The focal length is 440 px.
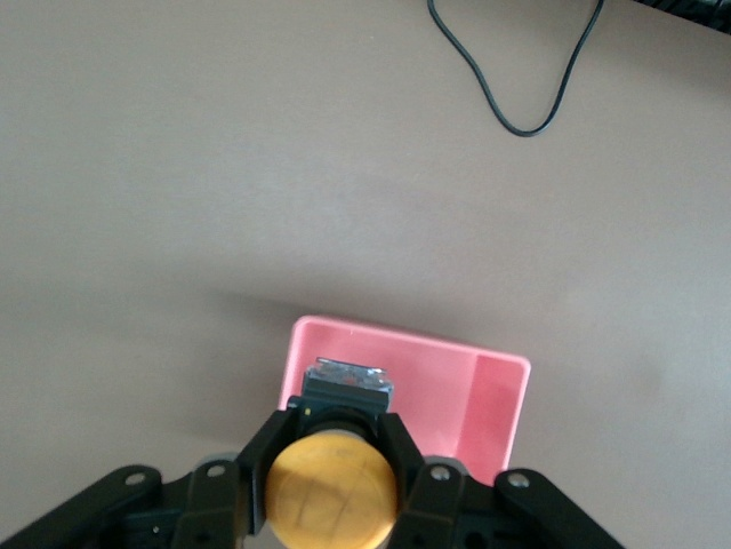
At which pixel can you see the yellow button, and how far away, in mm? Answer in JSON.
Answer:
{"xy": [332, 488], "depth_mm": 123}

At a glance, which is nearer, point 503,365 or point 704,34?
point 503,365

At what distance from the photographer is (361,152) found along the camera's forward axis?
12.65 inches

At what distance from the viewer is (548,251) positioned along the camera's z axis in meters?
0.336

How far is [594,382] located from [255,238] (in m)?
0.283

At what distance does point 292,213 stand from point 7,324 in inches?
8.51

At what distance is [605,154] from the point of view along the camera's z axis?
0.335 metres

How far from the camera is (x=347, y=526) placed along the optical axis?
124 millimetres

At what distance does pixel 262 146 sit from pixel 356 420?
0.227 metres

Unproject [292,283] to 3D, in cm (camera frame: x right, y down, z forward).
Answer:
(-5.5, 0.5, 32.3)

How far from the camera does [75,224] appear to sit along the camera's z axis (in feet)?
1.015

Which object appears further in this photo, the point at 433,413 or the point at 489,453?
the point at 433,413

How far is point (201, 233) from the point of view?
1.038 feet

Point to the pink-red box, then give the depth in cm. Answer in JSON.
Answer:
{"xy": [451, 383], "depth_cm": 33.5}

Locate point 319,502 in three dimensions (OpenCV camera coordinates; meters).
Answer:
(-0.014, 0.064, 0.124)

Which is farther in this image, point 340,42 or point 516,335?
point 516,335

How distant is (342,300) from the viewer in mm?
327

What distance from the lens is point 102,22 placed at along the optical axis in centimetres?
30.3

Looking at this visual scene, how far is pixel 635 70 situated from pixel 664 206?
4.18 inches
